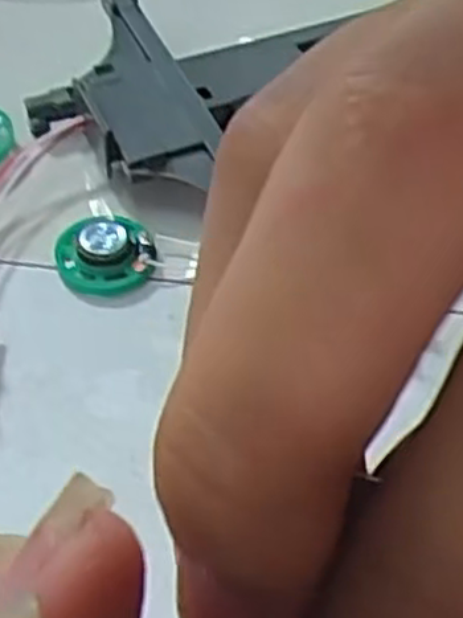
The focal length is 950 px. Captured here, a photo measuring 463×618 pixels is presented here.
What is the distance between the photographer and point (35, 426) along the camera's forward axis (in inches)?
9.16

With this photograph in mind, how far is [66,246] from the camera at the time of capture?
0.268m

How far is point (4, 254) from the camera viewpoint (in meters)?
0.271

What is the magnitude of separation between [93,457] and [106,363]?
2.9cm

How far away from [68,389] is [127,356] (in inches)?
0.71

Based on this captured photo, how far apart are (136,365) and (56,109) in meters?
0.099

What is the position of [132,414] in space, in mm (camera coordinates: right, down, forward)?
(-24, 26, 236)

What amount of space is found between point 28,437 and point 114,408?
22 millimetres

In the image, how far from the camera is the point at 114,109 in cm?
28.7

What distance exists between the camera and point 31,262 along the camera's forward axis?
0.886 ft

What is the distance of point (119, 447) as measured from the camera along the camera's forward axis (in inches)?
9.02

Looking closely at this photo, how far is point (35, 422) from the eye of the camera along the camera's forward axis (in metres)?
0.233

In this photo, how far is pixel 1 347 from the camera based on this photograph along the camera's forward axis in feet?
0.822

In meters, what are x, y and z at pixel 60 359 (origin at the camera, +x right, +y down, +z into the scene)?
(-0.044, 0.013, 0.247)

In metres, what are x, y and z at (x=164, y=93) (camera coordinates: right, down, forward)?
(-0.020, -0.066, 0.297)

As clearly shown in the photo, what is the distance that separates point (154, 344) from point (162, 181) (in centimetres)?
5.3

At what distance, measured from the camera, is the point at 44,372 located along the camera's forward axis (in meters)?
0.244
